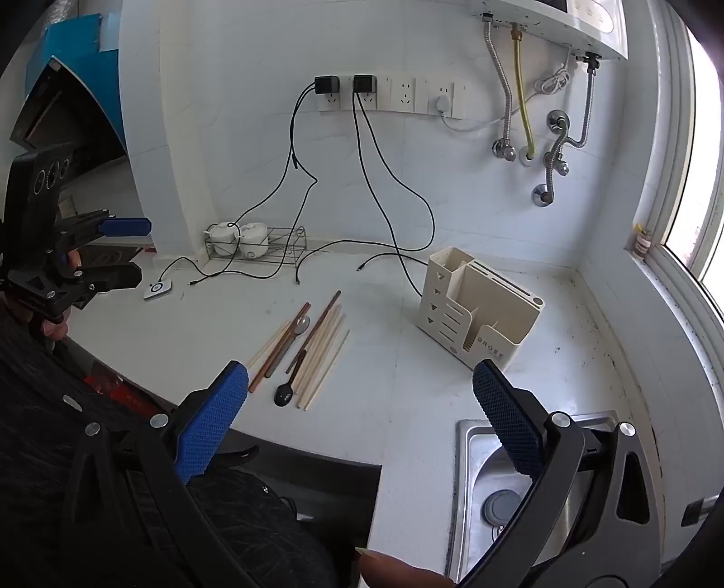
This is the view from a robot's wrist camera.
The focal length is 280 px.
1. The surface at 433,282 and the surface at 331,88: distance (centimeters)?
45.3 cm
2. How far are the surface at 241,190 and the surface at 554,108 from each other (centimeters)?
88.3 cm
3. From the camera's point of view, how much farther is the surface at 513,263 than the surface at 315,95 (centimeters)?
17.8 cm
